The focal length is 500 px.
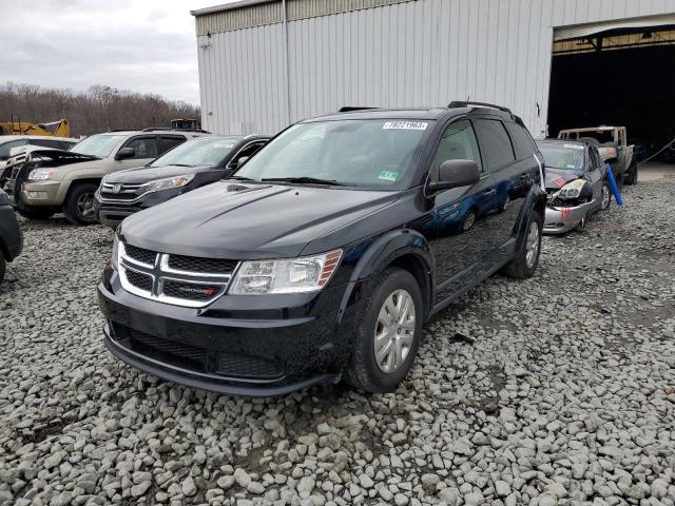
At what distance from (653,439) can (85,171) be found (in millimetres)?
8568

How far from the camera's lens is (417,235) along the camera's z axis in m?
3.02

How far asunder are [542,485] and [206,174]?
5.71 meters

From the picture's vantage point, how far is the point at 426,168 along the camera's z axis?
328cm

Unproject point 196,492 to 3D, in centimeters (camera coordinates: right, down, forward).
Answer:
(-65, 111, 230)

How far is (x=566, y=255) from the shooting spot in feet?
21.5

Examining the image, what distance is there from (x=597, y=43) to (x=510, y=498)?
30.8 metres

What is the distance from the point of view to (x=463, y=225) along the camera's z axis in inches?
143

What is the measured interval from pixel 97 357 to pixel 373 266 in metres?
2.21

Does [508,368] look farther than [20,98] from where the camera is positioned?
No

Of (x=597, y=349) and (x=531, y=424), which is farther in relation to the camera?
(x=597, y=349)

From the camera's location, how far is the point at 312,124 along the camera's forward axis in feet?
13.7

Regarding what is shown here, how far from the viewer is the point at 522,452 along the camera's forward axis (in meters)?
2.53

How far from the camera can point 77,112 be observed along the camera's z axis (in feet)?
197

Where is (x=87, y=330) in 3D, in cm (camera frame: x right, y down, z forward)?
(-204, 63, 404)

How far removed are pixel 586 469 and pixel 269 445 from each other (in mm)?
1579

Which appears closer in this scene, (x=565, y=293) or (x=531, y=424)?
(x=531, y=424)

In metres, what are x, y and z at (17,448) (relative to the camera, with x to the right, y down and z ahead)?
(-1.67, 1.02, 2.59)

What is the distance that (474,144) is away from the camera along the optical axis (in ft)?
13.3

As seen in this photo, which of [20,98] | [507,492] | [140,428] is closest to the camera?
[507,492]

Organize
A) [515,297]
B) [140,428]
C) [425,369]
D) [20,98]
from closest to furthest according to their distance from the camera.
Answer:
[140,428], [425,369], [515,297], [20,98]

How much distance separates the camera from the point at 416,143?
11.2 ft

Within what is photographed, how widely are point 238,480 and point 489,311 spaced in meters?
2.82
